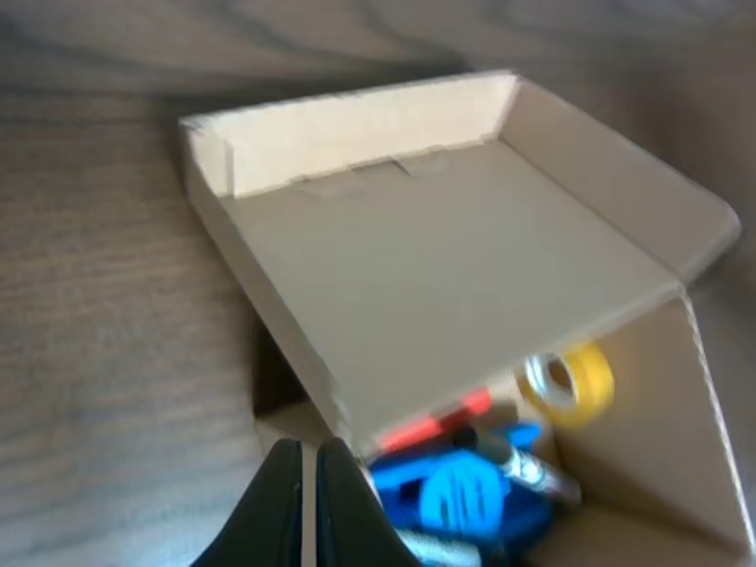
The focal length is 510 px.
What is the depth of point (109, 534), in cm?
21.7
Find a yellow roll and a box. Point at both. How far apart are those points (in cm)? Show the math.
Yellow roll: pixel (566, 383), depth ≈ 29.5 cm
Box: pixel (454, 233), depth ≈ 23.9 cm
Gap in the image plane ≈ 11.5 cm
Depth gap = 29.5 - 23.9 = 5.6 cm
Straight-line distance = sqrt(gap in the image plane^2 + depth gap^2) = sqrt(11.5^2 + 5.6^2) = 12.8 cm
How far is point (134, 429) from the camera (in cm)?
22.5
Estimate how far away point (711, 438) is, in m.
0.24
